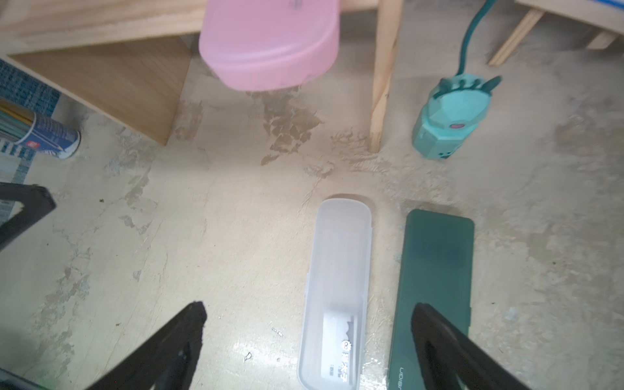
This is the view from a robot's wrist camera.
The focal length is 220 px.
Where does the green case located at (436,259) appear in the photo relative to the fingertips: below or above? above
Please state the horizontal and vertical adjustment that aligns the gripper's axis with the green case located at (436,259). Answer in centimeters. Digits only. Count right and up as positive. (14.8, -9.0)
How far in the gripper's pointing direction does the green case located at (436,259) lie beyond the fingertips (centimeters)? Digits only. 13.5
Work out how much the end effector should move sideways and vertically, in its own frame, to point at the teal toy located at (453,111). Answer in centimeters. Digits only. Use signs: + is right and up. (14.7, 5.7)
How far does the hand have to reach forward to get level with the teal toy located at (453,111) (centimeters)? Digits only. 17.3
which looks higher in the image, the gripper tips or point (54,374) the gripper tips
